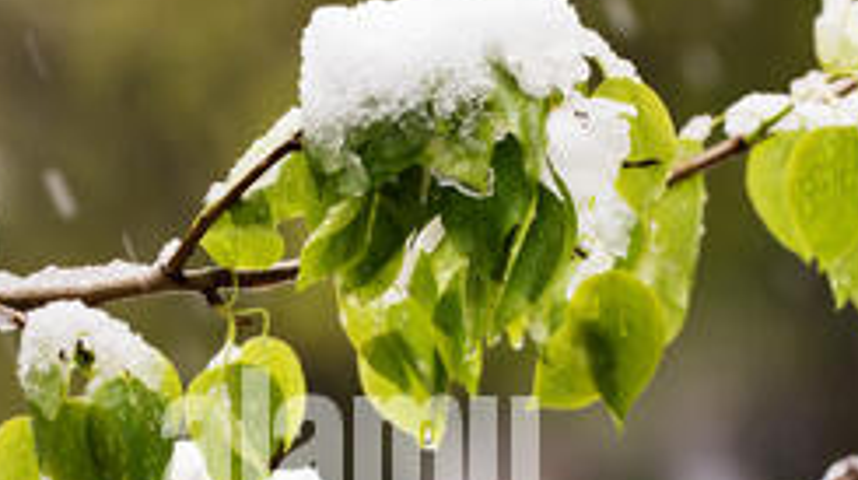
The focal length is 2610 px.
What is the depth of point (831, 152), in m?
0.63
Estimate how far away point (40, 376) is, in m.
0.60
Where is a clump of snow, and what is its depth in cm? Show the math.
Position in the image: (439, 57)
Endpoints: (302, 82), (600, 36)
Size in the image = √((600 - 302)² + (82 - 36)²) = 302 px
Real size ≈ 6.7 cm
Distance from the camera = focal length × real size / size in the image = 2610 × 6.7 / 302 = 57.9 cm
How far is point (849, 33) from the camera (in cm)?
73.9
